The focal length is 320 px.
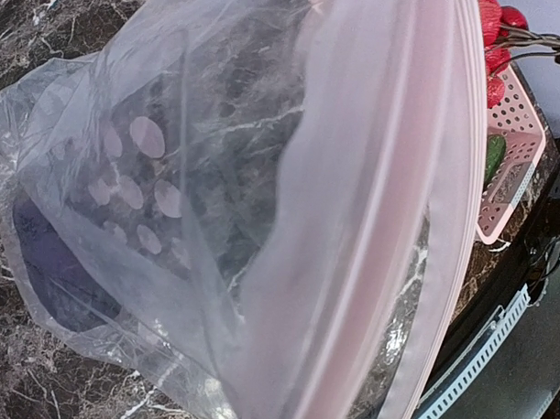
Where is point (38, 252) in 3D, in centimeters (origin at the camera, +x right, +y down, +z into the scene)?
(-22.3, 4.0, 22.9)

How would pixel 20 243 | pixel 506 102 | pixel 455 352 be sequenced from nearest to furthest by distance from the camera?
1. pixel 20 243
2. pixel 506 102
3. pixel 455 352

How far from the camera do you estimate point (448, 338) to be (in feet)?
1.153

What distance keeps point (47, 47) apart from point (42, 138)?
109 millimetres

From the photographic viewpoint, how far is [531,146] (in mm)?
312

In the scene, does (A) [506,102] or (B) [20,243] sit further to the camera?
(A) [506,102]

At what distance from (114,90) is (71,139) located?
62 mm

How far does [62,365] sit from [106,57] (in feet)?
1.041

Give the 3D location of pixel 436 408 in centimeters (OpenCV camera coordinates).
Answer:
(22.6, 28.1, 34.7)

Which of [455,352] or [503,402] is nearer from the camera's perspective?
[455,352]

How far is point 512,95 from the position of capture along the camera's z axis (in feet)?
1.017

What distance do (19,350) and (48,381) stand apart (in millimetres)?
44

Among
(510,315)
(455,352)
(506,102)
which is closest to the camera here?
(506,102)

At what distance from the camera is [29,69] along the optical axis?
0.236 meters

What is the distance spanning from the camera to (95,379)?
0.248 m

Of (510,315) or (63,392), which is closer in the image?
(63,392)

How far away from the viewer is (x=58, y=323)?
23.7 centimetres

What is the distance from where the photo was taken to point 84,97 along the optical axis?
0.251 meters

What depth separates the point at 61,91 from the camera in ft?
0.807

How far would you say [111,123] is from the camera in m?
0.255

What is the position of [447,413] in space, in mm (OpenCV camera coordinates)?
(252, 301, 353)

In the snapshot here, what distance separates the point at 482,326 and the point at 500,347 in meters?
0.078

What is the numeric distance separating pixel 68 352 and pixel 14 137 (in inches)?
8.77
